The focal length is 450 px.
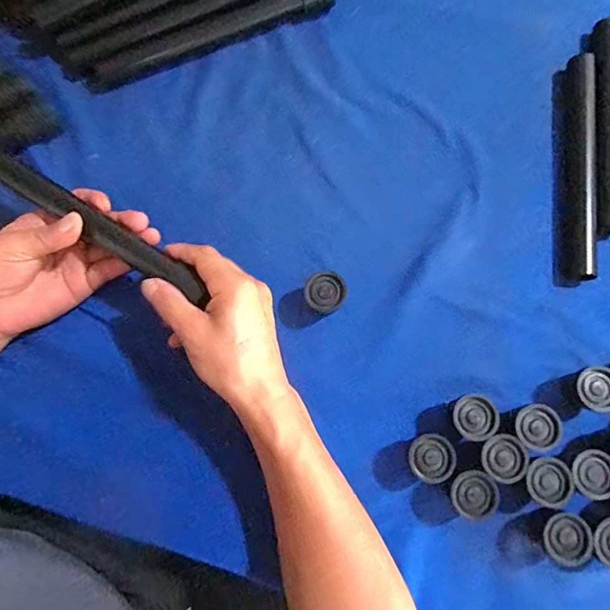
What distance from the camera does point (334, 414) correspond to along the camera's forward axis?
39.4 centimetres

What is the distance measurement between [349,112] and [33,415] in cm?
40.7

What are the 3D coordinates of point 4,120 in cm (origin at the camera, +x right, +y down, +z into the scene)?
(-27.9, -17.2, 42.9)

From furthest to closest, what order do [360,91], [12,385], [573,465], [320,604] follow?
[360,91] > [12,385] > [573,465] > [320,604]

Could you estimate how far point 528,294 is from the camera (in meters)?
0.40

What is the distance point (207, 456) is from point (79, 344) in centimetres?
15.6

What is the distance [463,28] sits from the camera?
46.8cm

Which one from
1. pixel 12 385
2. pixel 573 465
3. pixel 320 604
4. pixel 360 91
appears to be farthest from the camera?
pixel 360 91

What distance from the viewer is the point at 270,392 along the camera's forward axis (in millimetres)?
327

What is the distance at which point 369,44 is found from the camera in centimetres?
46.0

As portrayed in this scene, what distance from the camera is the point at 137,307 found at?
42.7 cm

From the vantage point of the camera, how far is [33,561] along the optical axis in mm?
375

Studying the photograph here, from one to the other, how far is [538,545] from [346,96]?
17.21 inches

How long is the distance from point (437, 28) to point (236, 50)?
0.703ft

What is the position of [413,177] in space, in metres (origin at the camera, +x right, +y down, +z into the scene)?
(0.106, -0.123, 0.426)

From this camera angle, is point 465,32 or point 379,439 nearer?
point 379,439

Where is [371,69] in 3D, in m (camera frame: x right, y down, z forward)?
(0.069, -0.243, 0.455)

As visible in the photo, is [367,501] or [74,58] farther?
[74,58]

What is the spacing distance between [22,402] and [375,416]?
0.31 m

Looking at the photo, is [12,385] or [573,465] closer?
[573,465]

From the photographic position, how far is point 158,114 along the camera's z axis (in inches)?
17.76

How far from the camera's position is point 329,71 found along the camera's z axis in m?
0.46

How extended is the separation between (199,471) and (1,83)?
0.41 metres
